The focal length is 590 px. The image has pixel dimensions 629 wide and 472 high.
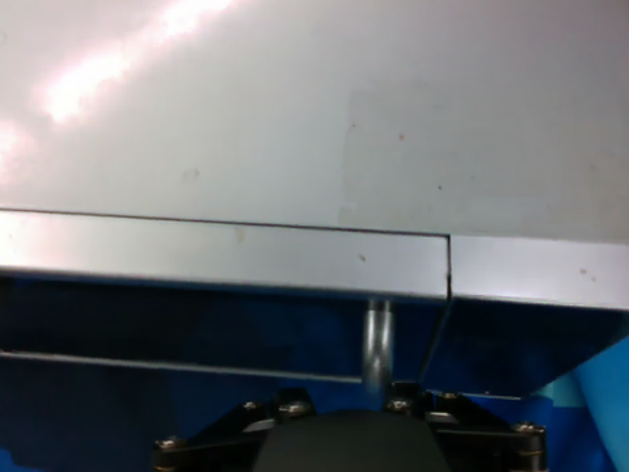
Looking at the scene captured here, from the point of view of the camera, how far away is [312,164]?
0.746 feet

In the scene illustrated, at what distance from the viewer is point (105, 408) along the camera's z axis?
475mm

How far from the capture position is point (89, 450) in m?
0.46

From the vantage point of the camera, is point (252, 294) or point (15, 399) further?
point (15, 399)

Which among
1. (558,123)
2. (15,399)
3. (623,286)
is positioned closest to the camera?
(623,286)

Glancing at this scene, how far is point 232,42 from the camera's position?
25.0 centimetres

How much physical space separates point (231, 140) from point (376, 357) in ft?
0.35

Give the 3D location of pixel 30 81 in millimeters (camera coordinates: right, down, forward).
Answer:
(-115, -63, 251)

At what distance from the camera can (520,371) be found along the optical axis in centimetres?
32.2

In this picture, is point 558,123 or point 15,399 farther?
point 15,399

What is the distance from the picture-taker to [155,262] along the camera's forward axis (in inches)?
8.69

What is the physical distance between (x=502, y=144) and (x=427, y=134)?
2.9 centimetres

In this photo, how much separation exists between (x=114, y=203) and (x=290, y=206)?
66 mm

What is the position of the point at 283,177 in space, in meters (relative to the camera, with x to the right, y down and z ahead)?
(-0.012, -0.022, 0.227)

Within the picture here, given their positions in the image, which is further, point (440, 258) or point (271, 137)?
point (271, 137)

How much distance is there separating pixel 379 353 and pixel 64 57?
0.18 meters

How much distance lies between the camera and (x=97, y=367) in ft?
1.59

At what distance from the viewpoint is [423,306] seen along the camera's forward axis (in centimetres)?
22.0

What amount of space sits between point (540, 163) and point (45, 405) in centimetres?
42.6

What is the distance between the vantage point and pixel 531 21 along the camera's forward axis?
9.55 inches

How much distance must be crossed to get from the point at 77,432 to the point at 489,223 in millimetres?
388

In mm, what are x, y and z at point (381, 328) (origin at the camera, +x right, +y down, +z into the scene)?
(28, 38, 241)

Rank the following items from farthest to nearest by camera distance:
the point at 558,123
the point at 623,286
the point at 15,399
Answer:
the point at 15,399 → the point at 558,123 → the point at 623,286
